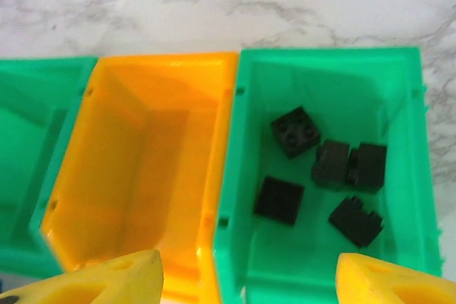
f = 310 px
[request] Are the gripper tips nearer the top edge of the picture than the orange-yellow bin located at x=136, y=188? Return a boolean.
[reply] False.
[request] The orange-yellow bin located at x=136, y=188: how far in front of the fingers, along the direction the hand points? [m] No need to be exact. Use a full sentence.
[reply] The gripper's remaining advance to be level with the orange-yellow bin is 0.17 m.
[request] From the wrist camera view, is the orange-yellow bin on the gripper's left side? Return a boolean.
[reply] True
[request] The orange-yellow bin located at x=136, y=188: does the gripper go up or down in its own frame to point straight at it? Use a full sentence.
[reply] In the gripper frame, the vertical direction toward the orange-yellow bin located at x=136, y=188 is down.
